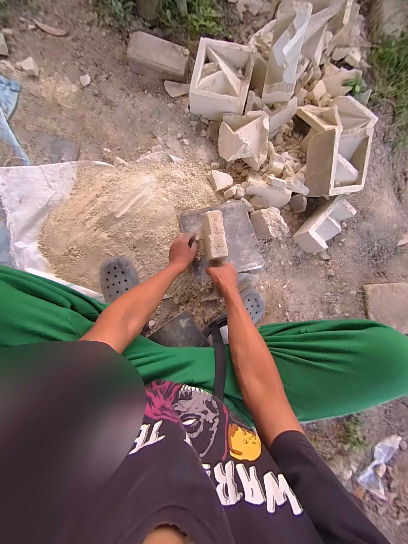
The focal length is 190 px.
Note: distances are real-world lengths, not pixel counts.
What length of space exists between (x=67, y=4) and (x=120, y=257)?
3.260 feet

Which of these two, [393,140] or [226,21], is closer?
[226,21]

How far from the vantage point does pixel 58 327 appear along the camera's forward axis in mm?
271

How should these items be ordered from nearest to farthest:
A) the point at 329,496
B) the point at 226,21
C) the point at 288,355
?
1. the point at 329,496
2. the point at 288,355
3. the point at 226,21

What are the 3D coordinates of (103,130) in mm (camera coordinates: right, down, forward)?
(-372, -520, 693)

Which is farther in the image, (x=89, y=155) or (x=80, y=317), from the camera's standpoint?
(x=89, y=155)

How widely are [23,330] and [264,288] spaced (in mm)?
681

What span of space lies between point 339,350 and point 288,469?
0.662 feet

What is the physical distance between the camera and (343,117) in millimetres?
749

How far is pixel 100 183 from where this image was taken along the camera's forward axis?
2.089ft

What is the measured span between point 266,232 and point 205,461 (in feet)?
2.045

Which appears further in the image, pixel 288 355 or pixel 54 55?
pixel 54 55

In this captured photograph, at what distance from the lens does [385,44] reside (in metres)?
0.790

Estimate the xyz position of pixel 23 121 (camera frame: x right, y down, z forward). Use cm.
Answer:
(-62.6, -52.0, 65.2)

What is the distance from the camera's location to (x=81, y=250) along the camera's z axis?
621mm

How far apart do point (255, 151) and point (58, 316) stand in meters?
0.760

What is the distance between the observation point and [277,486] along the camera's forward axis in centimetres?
20.9

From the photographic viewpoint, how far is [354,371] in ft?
1.036

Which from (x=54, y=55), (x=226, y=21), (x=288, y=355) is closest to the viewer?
(x=288, y=355)

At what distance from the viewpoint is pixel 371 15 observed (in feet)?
2.682

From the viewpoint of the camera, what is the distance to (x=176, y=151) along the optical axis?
2.309ft

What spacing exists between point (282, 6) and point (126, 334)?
971 millimetres

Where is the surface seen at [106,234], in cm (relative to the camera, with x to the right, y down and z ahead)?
(-31.5, -12.0, 60.5)
